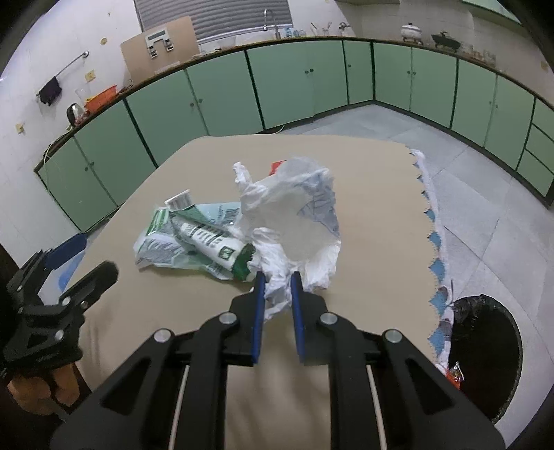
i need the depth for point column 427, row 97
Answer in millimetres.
1296 mm
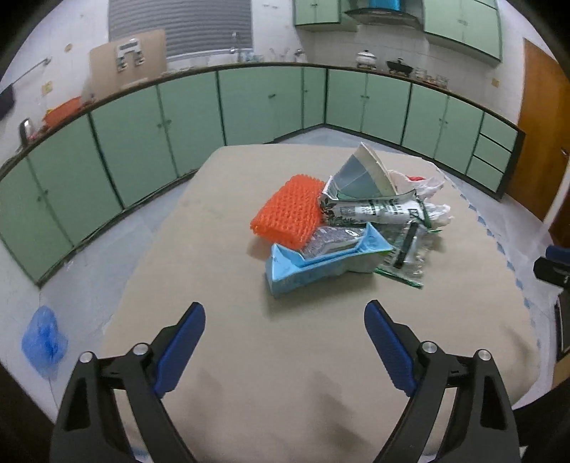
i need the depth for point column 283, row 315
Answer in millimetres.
194 mm
